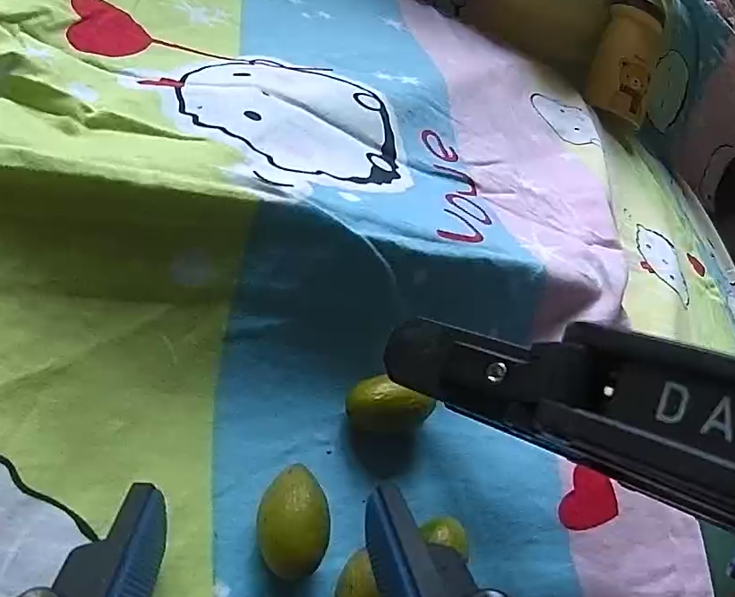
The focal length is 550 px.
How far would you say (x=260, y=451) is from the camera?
142 millimetres

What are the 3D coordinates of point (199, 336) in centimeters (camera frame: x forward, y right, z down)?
(14.4, -4.5, 1.0)

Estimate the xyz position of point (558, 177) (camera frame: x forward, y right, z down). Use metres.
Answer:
(0.333, 0.123, -0.078)

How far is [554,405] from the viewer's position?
8.0 cm

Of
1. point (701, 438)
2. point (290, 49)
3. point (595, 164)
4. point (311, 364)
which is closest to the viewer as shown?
point (701, 438)

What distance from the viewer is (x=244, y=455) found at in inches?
5.47

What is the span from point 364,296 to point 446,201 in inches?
3.00

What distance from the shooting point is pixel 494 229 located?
0.738ft

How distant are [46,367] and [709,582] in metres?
0.243

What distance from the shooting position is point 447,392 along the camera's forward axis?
0.417 ft

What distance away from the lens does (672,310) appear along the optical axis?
1.069ft

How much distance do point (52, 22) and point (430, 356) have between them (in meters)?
0.190

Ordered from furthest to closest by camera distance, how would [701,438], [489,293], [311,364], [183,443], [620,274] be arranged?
1. [620,274]
2. [489,293]
3. [311,364]
4. [183,443]
5. [701,438]

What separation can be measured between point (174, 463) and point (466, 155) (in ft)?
0.716

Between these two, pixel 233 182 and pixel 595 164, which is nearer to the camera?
pixel 233 182

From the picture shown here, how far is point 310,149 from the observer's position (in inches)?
7.75

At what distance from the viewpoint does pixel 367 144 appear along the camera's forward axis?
0.230 m

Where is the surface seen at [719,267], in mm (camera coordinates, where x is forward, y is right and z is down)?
(554, 419, -49)

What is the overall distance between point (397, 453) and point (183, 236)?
0.091 metres

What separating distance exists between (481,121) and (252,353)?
0.754 feet

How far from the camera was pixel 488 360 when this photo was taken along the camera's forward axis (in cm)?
11.7

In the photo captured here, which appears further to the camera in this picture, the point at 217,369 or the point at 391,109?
the point at 391,109

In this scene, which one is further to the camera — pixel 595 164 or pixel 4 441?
pixel 595 164
